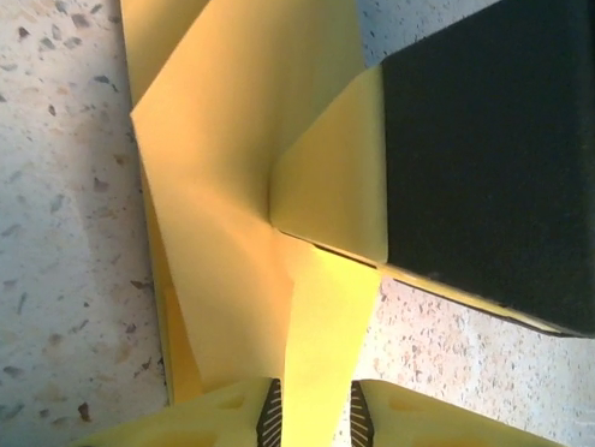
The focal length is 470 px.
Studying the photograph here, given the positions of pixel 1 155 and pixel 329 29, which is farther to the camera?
pixel 329 29

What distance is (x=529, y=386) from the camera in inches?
10.47

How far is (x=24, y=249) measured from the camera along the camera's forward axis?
83mm

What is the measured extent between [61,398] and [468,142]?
0.084 metres

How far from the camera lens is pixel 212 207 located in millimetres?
107

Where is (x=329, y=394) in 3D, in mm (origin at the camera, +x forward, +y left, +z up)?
(137, -10, -51)

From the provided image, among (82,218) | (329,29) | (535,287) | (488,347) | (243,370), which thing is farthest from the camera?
(488,347)

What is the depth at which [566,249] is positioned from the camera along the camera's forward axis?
68mm

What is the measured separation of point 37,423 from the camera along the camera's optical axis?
81mm

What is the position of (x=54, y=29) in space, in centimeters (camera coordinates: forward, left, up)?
(9.0, 4.6, 3.7)

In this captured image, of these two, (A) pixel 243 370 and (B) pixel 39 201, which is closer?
(B) pixel 39 201

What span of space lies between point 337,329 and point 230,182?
0.193ft

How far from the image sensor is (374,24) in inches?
6.88

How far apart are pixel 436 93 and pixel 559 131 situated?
0.020 meters

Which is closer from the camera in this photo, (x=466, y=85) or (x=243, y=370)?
(x=466, y=85)

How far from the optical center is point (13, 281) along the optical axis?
0.265ft

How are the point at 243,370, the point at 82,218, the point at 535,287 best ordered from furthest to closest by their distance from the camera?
1. the point at 243,370
2. the point at 82,218
3. the point at 535,287

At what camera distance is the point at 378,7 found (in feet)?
0.585

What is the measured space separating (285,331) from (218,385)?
0.025 m

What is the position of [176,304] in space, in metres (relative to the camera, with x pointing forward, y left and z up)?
(0.102, 0.026, -0.018)

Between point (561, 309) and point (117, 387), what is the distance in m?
0.081

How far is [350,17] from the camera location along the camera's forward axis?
163mm

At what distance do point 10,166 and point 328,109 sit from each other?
0.192 ft
